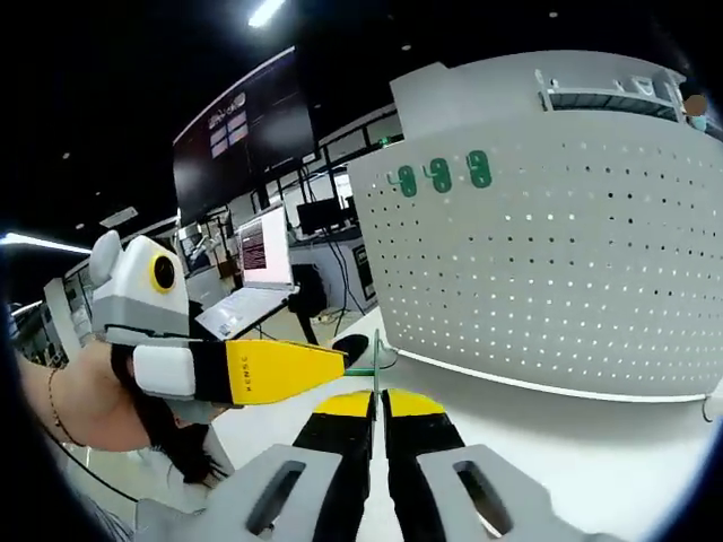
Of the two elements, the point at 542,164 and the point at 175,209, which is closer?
the point at 542,164

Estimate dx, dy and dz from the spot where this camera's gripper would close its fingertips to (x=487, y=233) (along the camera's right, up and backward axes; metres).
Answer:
(0.124, 0.108, -0.135)

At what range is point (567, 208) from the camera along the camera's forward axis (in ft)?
0.605

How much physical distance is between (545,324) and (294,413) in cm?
41.4

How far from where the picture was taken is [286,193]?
471.1 cm

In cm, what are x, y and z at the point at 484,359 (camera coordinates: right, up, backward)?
(17.0, -12.9, -33.1)

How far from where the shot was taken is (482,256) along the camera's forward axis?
278 mm

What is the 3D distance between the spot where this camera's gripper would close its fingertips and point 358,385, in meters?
0.311

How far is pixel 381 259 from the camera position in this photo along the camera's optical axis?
0.401 meters

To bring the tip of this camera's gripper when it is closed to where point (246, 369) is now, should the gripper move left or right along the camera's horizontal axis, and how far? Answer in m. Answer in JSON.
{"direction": "left", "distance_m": 0.060}

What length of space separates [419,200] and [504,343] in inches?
9.28

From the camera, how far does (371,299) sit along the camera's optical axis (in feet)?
8.255

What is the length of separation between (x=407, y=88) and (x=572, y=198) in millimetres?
3157

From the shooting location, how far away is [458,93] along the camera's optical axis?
2022mm

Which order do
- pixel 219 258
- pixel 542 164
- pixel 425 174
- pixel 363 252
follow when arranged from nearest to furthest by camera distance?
pixel 542 164 < pixel 425 174 < pixel 363 252 < pixel 219 258

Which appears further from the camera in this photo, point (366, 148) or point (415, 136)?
point (366, 148)

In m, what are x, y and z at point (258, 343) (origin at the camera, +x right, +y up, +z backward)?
(-0.045, -0.026, -0.081)

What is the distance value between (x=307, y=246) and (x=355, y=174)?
229.4 cm

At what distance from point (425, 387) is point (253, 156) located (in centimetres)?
63.7

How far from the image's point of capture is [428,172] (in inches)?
11.07

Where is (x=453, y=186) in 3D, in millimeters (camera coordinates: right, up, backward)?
(96, 111, -268)

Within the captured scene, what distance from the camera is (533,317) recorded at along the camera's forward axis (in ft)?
0.838

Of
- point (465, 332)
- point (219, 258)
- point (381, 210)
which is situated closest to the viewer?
point (465, 332)

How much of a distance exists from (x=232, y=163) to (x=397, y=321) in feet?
1.920

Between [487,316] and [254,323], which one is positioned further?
[254,323]

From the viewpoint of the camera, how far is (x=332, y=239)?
97.20 inches

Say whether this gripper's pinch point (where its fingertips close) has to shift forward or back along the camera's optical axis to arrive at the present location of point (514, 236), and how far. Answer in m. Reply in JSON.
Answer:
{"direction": "forward", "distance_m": 0.113}
